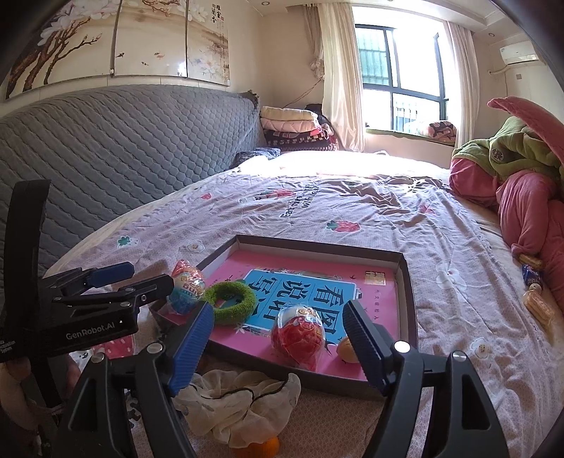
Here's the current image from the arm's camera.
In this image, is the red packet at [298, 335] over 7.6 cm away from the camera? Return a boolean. true
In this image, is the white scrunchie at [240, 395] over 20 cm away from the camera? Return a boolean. false
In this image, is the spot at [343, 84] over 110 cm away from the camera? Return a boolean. true
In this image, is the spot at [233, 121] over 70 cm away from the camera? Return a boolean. true
